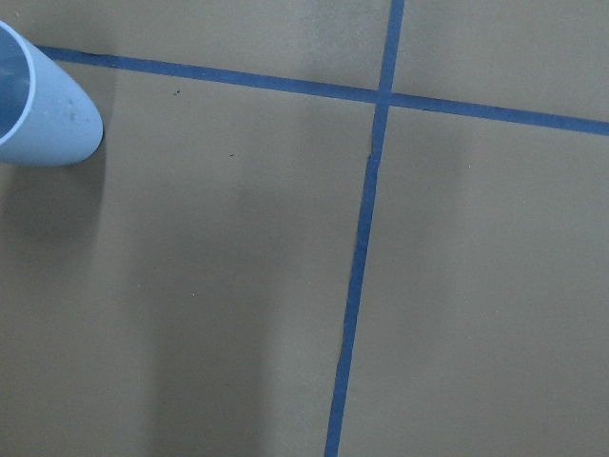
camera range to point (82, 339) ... 34.6 cm
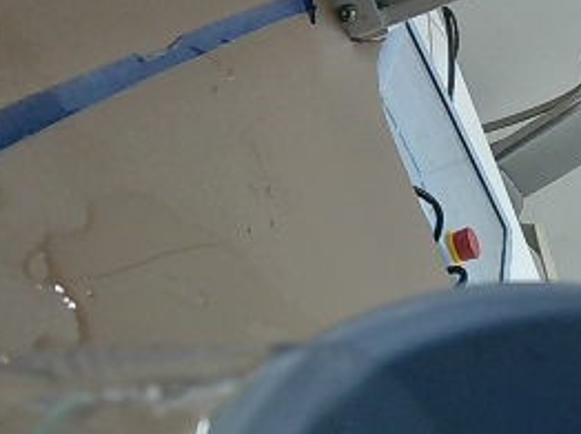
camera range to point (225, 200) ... 39.5 cm
